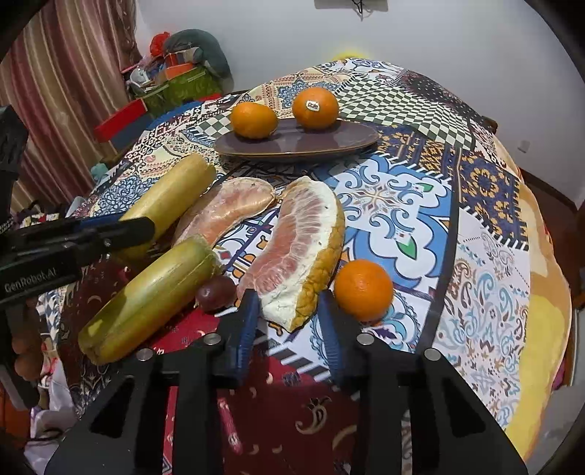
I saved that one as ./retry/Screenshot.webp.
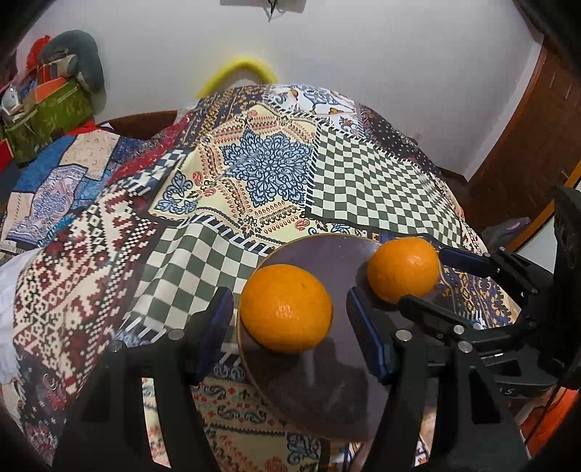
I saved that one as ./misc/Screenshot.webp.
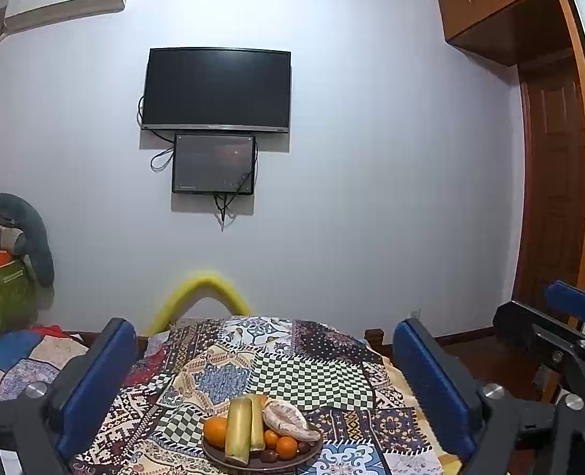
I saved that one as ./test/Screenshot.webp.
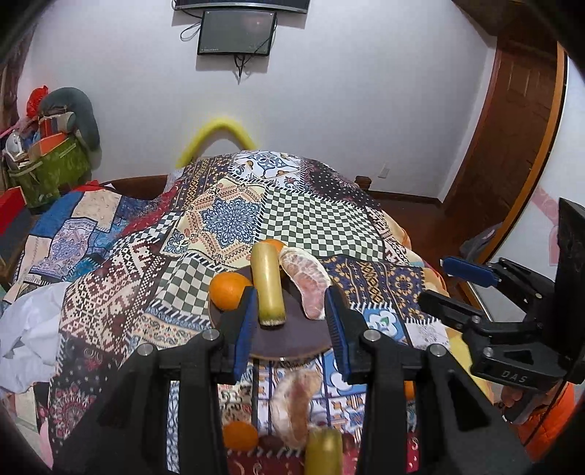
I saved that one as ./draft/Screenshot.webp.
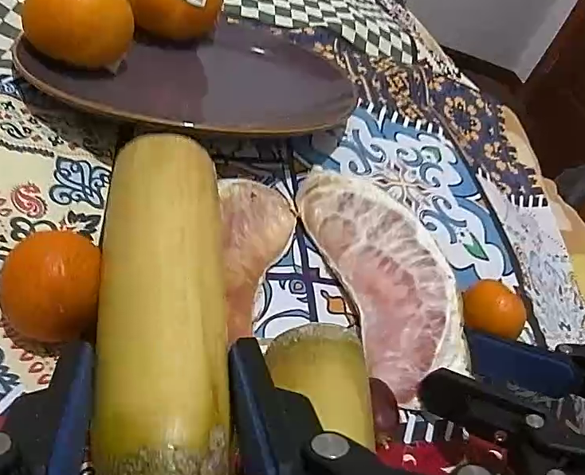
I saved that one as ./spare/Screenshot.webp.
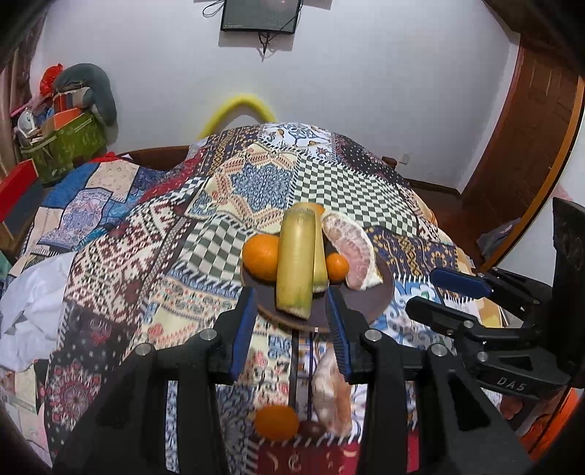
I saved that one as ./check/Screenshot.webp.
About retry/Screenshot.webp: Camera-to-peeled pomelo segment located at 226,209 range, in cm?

~18 centimeters

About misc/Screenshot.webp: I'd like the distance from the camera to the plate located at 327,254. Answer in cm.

~20 centimeters

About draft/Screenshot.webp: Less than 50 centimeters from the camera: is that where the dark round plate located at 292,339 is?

yes

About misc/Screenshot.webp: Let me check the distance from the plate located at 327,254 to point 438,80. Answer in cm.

~159 centimeters

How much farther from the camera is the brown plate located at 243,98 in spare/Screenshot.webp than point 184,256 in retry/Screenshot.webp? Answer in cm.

13 centimeters

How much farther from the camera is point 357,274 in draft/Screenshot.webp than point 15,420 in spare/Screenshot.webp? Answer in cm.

31 centimeters

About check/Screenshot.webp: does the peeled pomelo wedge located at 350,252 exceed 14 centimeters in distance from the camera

yes

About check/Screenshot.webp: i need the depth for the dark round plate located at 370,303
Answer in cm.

~24 centimeters

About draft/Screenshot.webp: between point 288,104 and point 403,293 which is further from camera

point 288,104

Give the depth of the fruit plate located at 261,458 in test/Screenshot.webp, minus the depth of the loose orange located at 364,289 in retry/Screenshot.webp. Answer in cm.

31 centimeters

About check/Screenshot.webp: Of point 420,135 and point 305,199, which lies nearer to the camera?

point 305,199

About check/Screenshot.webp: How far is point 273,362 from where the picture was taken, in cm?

~19 centimeters

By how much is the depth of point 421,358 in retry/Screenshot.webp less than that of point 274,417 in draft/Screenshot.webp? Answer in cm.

11 centimeters

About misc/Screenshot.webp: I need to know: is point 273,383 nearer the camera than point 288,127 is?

yes

